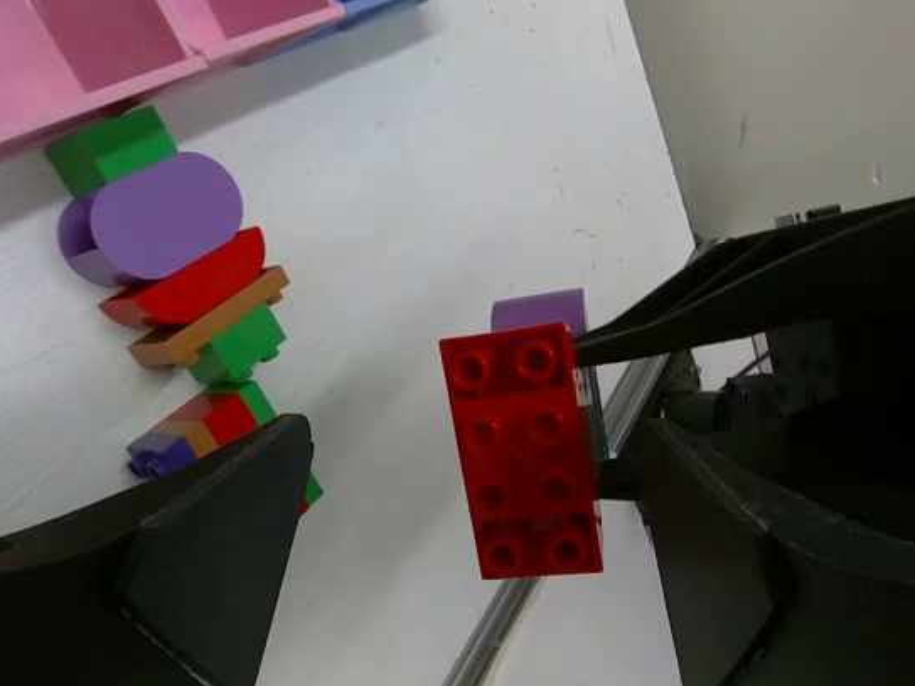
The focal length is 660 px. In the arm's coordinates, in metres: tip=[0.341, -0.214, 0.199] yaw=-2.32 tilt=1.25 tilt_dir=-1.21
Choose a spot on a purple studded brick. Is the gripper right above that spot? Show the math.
Purple studded brick: at (162, 216)
Spot straight below the gripper: (108, 435)
Error right in the picture: about -0.002 m
Error up in the picture: about 0.083 m
Picture right, in the arm's axes = (cos(yaw), sin(yaw)) = (cos(-2.32), sin(-2.32)) = (-0.681, -0.732)
Picture up, in the arm's axes = (-sin(yaw), cos(yaw)) = (0.732, -0.681)
Move = error right * picture right + error up * picture up = -0.002 * (-0.681, -0.732) + 0.083 * (0.732, -0.681) = (0.062, -0.055) m
Goal = tip + move = (0.341, -0.214) + (0.062, -0.055) = (0.403, -0.269) m
Length of the move = sqrt(0.062^2 + (-0.055)^2) = 0.083 m
Lined up (within 0.02 m)? 0.083 >= 0.02, so no
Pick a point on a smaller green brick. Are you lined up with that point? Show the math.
Smaller green brick: at (248, 391)
Spot straight below the gripper: (108, 435)
Error right in the picture: about 0.041 m
Error up in the picture: about 0.019 m
Picture right, in the arm's axes = (cos(yaw), sin(yaw)) = (cos(-2.32), sin(-2.32)) = (-0.681, -0.732)
Picture up, in the arm's axes = (-sin(yaw), cos(yaw)) = (0.732, -0.681)
Move = error right * picture right + error up * picture up = 0.041 * (-0.681, -0.732) + 0.019 * (0.732, -0.681) = (-0.014, -0.043) m
Goal = tip + move = (0.341, -0.214) + (-0.014, -0.043) = (0.327, -0.257) m
Length of the move = sqrt((-0.014)^2 + (-0.043)^2) = 0.045 m
Lined up (within 0.02 m)? 0.045 >= 0.02, so no
